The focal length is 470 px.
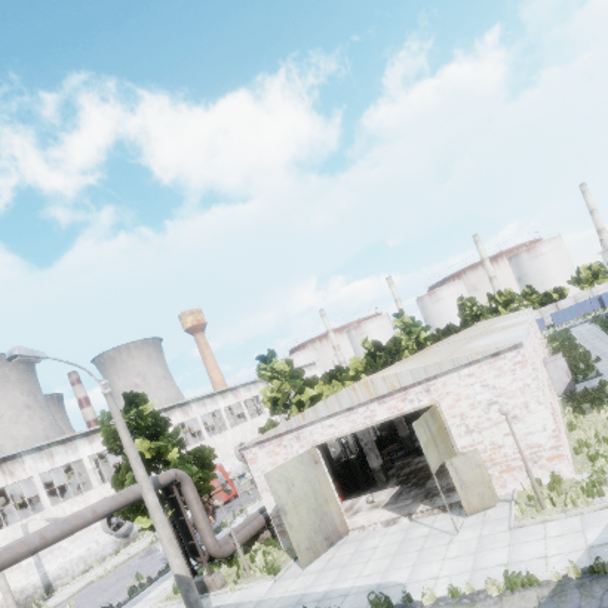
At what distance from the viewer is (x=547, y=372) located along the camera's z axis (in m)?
27.3

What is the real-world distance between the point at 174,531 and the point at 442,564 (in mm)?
11965

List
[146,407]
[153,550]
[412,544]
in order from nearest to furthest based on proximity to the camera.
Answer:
[412,544]
[146,407]
[153,550]

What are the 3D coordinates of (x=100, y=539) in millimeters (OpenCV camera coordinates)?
(-15589, 18331, 35529)

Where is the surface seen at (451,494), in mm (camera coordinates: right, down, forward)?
(6007, 7842, 17920)

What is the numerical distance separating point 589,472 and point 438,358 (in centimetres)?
692

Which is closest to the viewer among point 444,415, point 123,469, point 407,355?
point 444,415

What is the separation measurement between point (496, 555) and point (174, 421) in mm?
39997

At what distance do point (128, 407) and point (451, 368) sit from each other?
46.4 feet

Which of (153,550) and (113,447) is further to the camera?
(153,550)

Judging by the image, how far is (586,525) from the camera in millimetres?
11512

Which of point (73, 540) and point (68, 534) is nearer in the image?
point (68, 534)

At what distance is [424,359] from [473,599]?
1098 cm

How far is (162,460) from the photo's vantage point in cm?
2097

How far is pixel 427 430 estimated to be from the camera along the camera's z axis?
50.7ft

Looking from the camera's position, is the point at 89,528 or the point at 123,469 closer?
the point at 123,469

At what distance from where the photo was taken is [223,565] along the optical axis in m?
20.2

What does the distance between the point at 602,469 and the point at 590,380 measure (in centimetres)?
1666

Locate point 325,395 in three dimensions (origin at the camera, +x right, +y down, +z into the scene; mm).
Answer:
(1916, 8096, 39622)

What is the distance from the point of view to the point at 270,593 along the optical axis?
15.8 meters

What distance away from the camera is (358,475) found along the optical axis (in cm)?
2471

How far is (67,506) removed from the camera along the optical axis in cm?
3487

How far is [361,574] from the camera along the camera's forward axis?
1431cm
